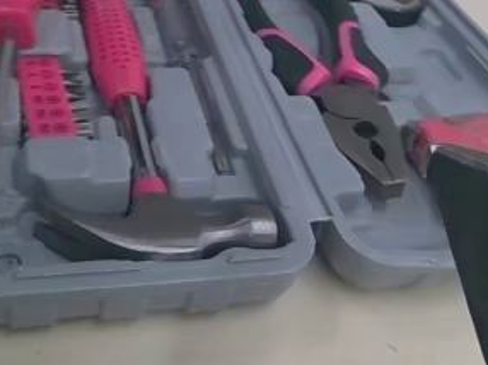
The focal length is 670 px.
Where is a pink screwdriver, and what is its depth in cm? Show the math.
Pixel: (116, 60)
Opposite edges: (94, 81), (145, 72)
Apparent size = √((145 − 94)² + (81 − 72)²) = 52 px
Physical size ≈ 2.0 cm
Depth = focal length × physical size ÷ apparent size = 670 × 2.0 ÷ 52 = 25.8 cm
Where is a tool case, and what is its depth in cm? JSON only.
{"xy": [447, 69], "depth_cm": 29.9}
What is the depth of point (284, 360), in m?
0.194
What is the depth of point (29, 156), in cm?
21.9
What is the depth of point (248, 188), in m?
0.228
